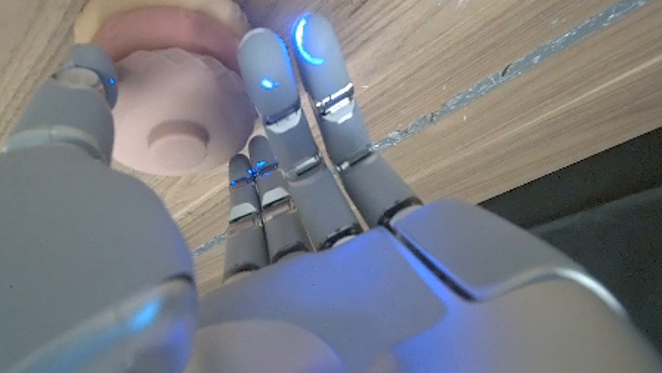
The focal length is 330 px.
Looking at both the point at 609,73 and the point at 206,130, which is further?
the point at 609,73

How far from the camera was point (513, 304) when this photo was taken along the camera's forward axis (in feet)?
0.202

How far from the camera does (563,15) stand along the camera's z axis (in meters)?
0.237

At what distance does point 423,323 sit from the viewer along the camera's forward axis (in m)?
0.062

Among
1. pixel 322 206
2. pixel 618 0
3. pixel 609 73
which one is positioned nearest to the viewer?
pixel 322 206

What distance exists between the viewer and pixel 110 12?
122mm

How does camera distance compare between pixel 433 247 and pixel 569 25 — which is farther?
pixel 569 25

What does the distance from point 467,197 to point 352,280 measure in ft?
1.419

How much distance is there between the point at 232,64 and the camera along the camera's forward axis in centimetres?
13.4

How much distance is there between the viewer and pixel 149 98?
12.0cm

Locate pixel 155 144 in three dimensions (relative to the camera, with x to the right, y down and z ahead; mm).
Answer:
(-73, -16, 128)

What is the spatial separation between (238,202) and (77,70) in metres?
0.071

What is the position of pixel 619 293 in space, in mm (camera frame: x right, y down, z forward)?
(305, 106, 413)

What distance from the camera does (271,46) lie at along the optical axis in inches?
3.74

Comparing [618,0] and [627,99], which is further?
[627,99]

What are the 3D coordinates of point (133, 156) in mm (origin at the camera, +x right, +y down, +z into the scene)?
(-88, -12, 134)

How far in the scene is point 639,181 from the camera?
438mm

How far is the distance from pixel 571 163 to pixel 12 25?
553mm

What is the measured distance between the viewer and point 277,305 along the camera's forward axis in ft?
0.221

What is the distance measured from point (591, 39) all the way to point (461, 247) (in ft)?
0.898

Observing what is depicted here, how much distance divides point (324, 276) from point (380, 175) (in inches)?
1.75

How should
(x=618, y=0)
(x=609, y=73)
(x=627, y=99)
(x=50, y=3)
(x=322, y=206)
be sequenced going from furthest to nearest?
1. (x=627, y=99)
2. (x=609, y=73)
3. (x=618, y=0)
4. (x=50, y=3)
5. (x=322, y=206)

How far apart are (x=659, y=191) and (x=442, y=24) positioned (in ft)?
1.226
